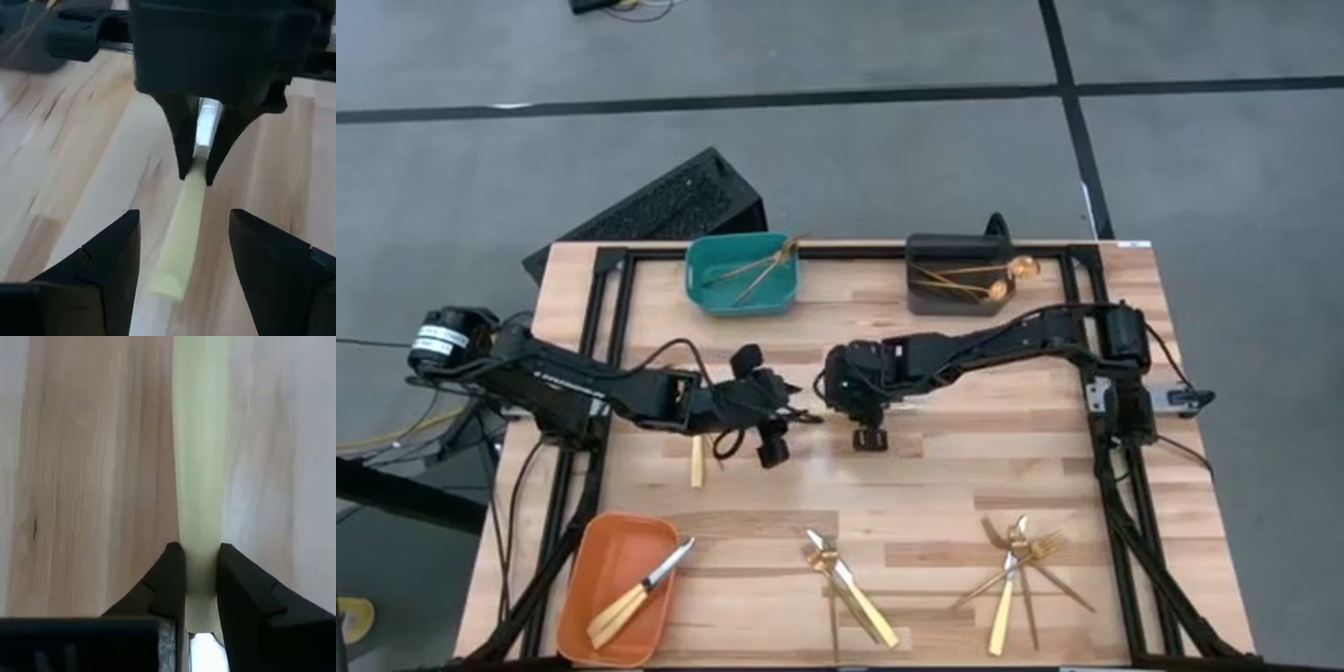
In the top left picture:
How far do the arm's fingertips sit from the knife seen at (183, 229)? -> Something like 5.6 centimeters.
